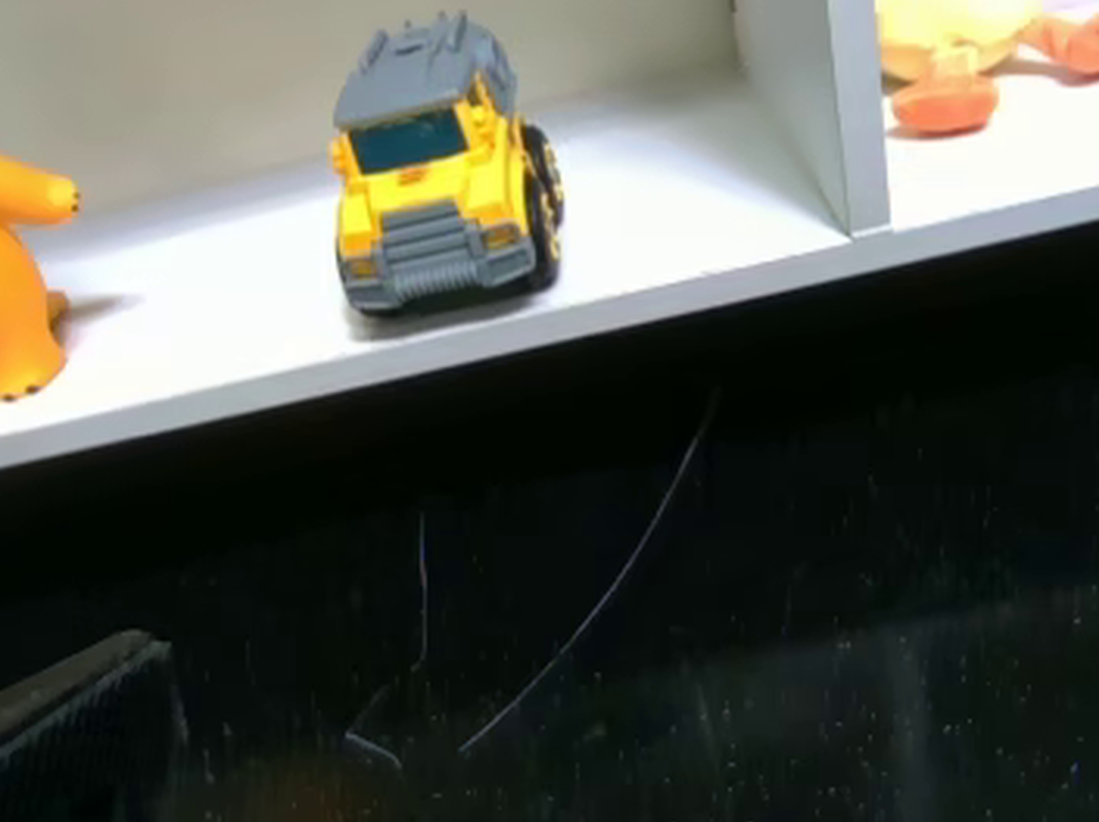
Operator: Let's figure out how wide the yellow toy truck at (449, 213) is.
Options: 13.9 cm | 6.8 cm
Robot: 6.8 cm
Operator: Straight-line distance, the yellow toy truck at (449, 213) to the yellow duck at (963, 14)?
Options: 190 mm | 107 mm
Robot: 190 mm
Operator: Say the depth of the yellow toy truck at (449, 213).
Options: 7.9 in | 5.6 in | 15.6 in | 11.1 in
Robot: 11.1 in
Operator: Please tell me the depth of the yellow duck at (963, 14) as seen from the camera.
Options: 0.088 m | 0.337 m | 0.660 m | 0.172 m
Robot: 0.337 m
